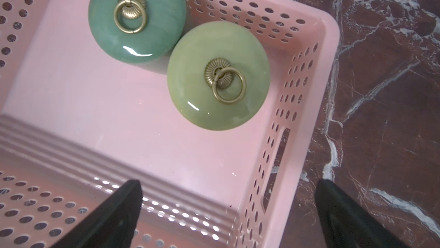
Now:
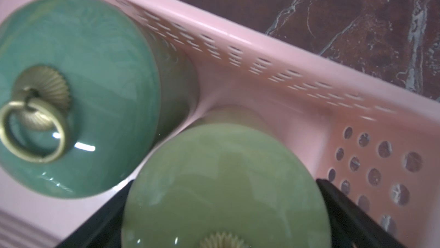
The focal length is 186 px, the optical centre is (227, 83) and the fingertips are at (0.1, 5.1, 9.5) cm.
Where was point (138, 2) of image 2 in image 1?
out of view
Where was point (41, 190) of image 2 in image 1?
[118, 56]
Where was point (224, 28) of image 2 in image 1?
out of view
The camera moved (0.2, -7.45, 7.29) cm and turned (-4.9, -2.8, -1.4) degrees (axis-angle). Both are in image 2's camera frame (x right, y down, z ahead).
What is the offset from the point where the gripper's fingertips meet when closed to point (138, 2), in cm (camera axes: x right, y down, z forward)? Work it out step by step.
In image 1: out of view, so can't triangulate
Depth by eye ≈ 7.8 cm
Right of the camera ≈ -3.7 cm
Down from the camera ≈ -3.2 cm
Offset = (right, down, depth) - fingertips = (-3.7, -3.2, 7.8) - (0.1, 5.1, 9.5) = (-3.8, -8.3, -1.7) cm
Between the fingers? no
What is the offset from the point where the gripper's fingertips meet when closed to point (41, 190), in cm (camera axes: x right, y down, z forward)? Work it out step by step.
In image 1: (118, 56)
Lens distortion: small
Corrected for the turn = (118, 56) rotated by (4.9, 2.8, 1.4) degrees = (129, 38)
Shift in y = 38 - 190 = -152 px
Pixels from centre = 38 - 83 = -45 px
Depth = (focal length × move down - pixels from centre × move ahead) / shift = (186 × (-7.45) - (-45) × 7.29) / (-152) = (-1385.7 - (-328.05)) / (-152) = -1057.65 / (-152) = 7.0 cm
Right of the camera ≈ -7.0 cm
Down from the camera ≈ 3.8 cm
Offset = (right, down, depth) - fingertips = (-7.0, 3.8, 7.0) - (0.1, 5.1, 9.5) = (-7.1, -1.3, -2.5) cm
Between the fingers? no
